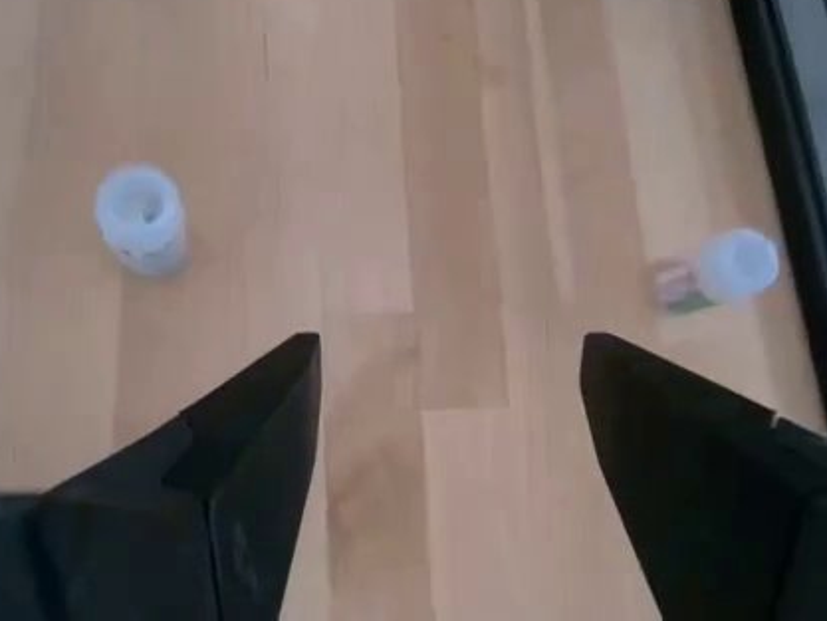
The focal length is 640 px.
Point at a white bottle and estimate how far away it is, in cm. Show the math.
Position in the image: (137, 195)
Edge pixels: (100, 225), (183, 216)
Size in pixels = √((183 - 100)² + (225 - 216)²) = 83 px
True size ≈ 3.1 cm
Depth = focal length · true size / size in pixels = 640 · 3.1 / 83 = 23.9 cm
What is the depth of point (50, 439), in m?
0.27
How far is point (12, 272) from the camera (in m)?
0.28
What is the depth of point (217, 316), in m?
0.30
